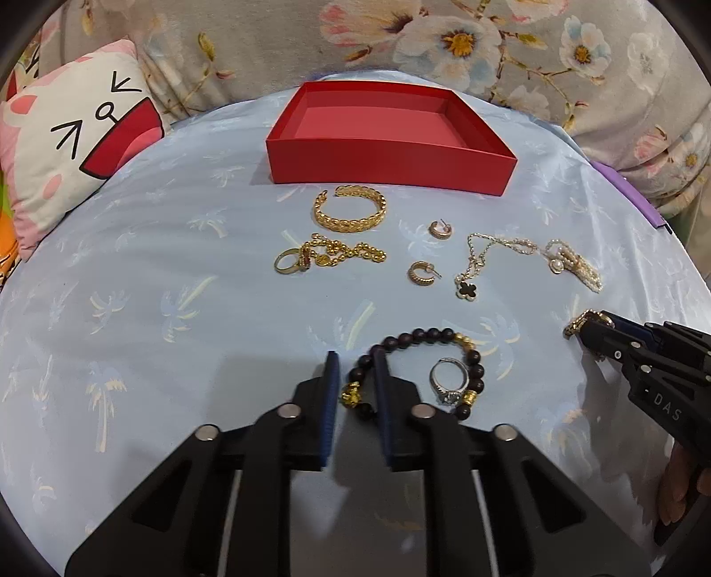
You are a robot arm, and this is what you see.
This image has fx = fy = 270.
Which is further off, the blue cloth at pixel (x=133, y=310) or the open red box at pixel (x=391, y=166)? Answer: The open red box.
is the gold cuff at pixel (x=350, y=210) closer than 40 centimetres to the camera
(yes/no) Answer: Yes.
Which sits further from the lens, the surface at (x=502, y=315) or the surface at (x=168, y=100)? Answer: The surface at (x=168, y=100).
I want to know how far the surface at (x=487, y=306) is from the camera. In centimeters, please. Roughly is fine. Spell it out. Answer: Sixteen centimetres.
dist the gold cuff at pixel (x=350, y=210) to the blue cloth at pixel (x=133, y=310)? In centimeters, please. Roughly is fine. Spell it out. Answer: Eighteen centimetres.
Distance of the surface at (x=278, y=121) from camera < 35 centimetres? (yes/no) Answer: Yes.
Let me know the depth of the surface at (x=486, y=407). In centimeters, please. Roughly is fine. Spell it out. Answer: Eleven centimetres.
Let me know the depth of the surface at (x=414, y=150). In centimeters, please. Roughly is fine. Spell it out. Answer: Twenty-two centimetres.
